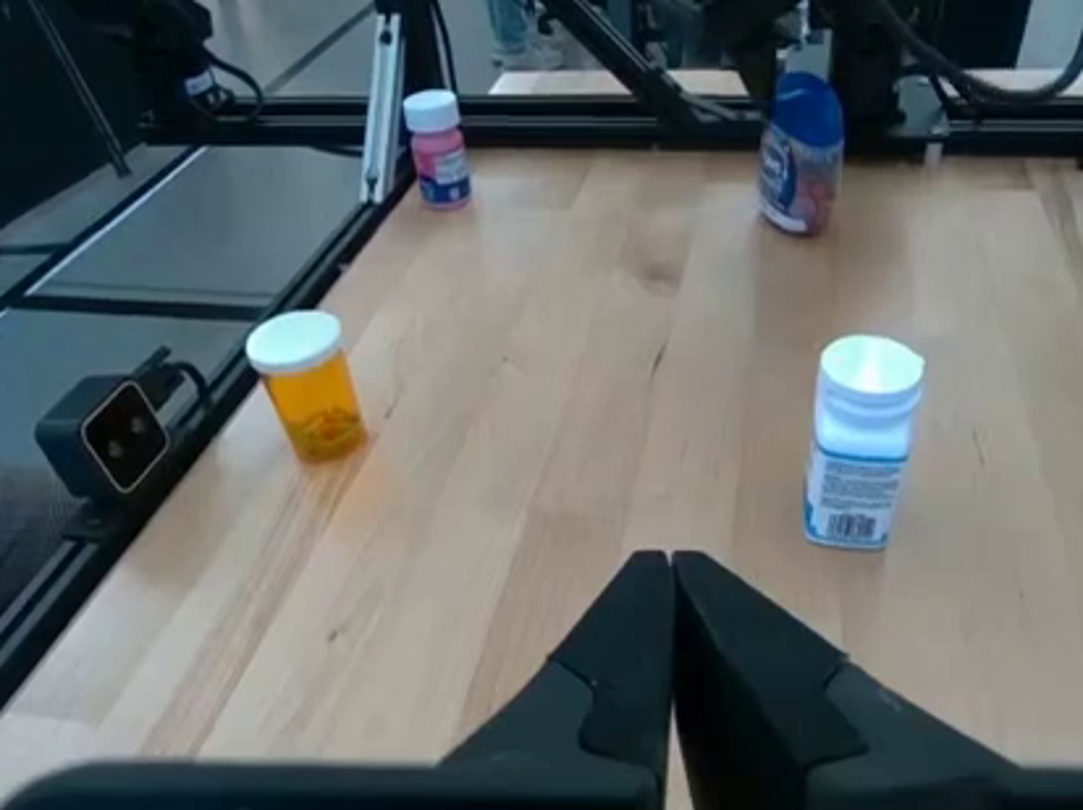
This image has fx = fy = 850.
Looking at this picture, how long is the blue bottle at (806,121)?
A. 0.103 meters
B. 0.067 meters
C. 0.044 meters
A
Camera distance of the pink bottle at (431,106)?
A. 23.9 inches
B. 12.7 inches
A
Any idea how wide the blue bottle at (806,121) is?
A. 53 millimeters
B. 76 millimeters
A
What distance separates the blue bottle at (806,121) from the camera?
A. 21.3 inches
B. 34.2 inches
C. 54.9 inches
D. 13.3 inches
A
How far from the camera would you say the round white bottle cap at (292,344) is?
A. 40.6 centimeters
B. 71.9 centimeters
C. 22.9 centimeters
A
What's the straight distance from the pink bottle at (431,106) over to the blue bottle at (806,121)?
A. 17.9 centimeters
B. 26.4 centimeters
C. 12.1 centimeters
B
